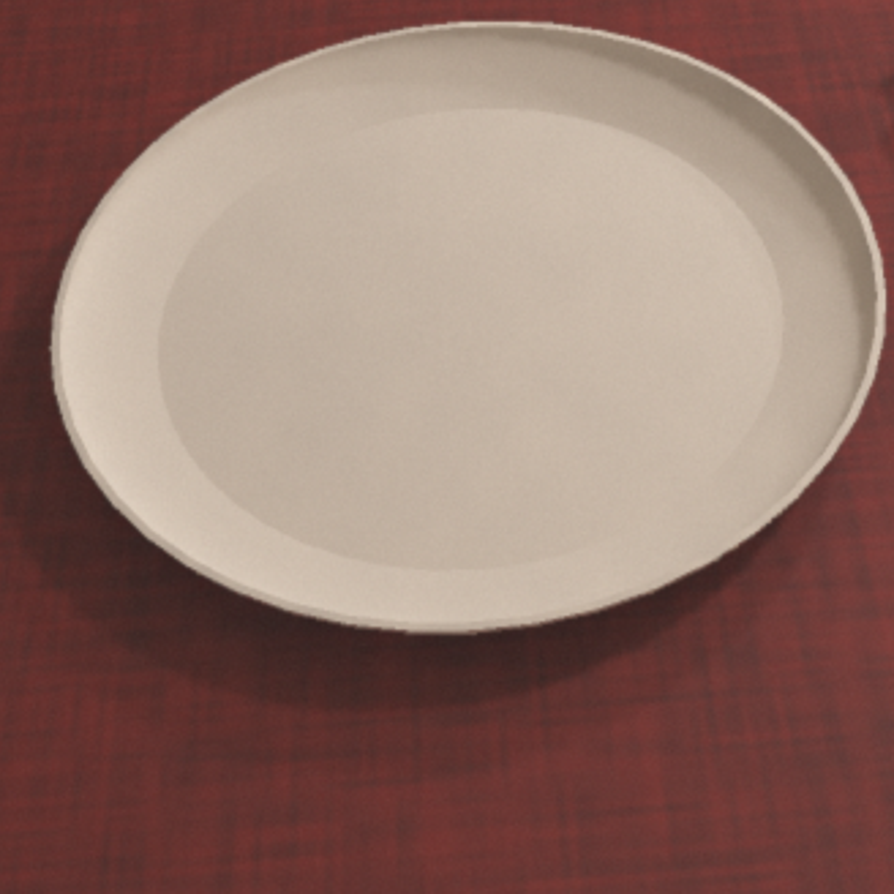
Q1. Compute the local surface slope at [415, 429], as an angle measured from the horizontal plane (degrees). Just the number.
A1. 0

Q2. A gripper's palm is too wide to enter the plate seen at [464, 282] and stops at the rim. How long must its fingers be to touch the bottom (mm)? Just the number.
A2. 13

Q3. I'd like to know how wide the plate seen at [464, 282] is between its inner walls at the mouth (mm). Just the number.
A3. 216

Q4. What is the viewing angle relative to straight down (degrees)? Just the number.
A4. 39

